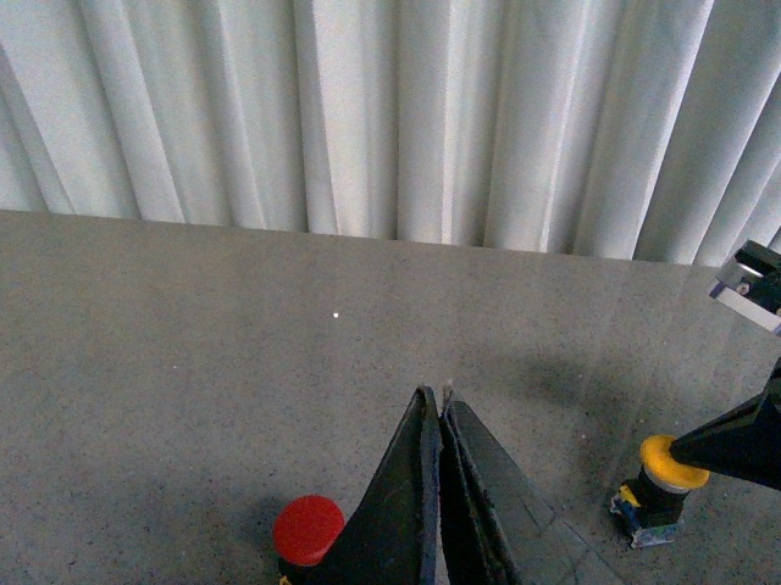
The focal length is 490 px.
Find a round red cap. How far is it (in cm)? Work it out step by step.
Pixel: (310, 523)
Opposite edges: (285, 560), (326, 498)
Span in the image = sqrt((326 - 285)**2 + (560 - 498)**2) = 74 px
Physical span ~ 3.7 cm
Distance from the camera = focal length * physical span / span in the image = 490 * 3.7 / 74 = 24.5 cm
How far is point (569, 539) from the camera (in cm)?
6.2
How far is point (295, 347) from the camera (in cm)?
50.6
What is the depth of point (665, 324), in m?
0.550
